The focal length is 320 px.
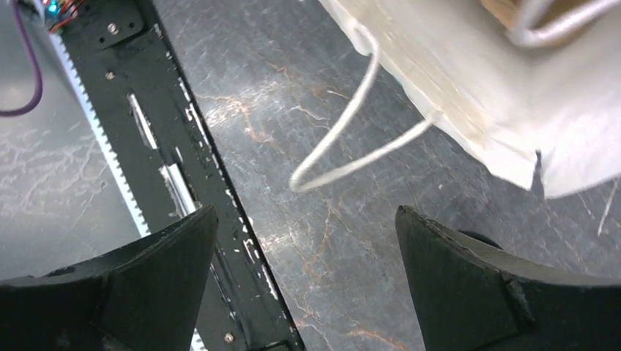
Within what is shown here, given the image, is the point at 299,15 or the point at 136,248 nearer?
the point at 136,248

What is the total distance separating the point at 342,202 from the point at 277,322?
170 millimetres

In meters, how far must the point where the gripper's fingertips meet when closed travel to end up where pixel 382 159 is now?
0.238

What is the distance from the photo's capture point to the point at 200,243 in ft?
0.410

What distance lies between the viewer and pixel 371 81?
1.188 ft

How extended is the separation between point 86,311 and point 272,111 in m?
0.327

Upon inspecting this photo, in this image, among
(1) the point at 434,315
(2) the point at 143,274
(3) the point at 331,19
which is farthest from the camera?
(3) the point at 331,19

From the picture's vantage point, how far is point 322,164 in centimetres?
37.3

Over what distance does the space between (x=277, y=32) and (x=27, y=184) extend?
0.364 meters

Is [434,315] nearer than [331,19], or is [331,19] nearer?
[434,315]

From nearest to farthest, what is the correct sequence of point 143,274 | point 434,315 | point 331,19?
point 143,274 < point 434,315 < point 331,19

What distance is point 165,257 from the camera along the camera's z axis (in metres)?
0.095

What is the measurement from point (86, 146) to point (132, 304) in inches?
15.39

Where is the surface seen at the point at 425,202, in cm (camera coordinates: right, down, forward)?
(13.6, 3.1, 36.8)

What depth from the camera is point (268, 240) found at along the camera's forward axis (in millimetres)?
384

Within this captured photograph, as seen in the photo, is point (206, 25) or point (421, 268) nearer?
point (421, 268)

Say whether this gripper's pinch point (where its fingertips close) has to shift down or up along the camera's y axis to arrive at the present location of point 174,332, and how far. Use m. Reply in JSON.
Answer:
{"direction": "down", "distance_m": 0.034}

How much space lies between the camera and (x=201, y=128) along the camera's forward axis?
37.9cm

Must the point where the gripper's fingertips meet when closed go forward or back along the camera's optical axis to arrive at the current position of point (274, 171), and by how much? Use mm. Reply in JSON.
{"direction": "forward", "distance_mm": 228}

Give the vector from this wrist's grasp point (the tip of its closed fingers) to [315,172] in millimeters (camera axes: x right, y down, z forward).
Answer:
(10, -21, 225)

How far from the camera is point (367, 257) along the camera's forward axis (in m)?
0.378

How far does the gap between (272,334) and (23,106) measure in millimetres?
416

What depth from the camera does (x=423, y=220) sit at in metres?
0.119

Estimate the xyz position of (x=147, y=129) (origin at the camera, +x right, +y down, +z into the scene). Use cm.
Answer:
(-19.5, -5.7, 38.0)

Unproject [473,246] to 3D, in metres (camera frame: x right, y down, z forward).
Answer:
(0.050, 0.021, 0.095)

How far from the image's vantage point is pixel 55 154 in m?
0.389

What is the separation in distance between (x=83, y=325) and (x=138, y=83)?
15.01 inches
